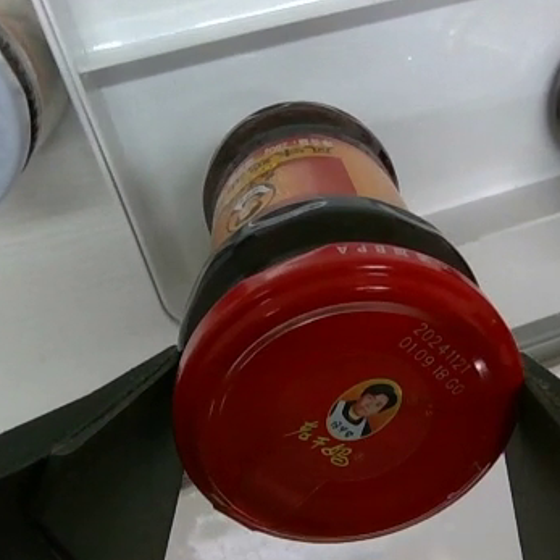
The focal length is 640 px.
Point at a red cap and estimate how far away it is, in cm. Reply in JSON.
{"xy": [352, 376], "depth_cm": 11.5}
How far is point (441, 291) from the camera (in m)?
0.112
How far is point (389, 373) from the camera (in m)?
0.116
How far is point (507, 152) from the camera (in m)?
0.298
